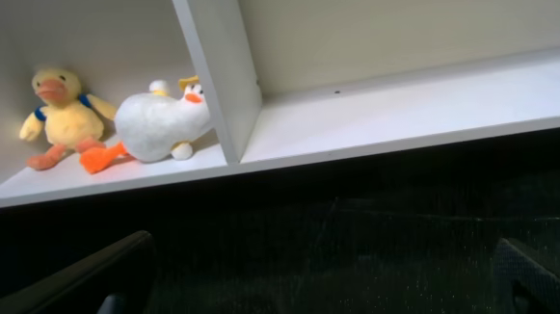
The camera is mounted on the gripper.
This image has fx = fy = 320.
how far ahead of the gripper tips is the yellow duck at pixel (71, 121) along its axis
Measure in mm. 302mm.
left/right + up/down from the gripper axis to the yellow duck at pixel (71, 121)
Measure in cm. Left: 31.6cm, down: 9.4cm.
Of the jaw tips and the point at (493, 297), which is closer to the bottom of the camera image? The point at (493, 297).
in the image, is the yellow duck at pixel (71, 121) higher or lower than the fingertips Higher.
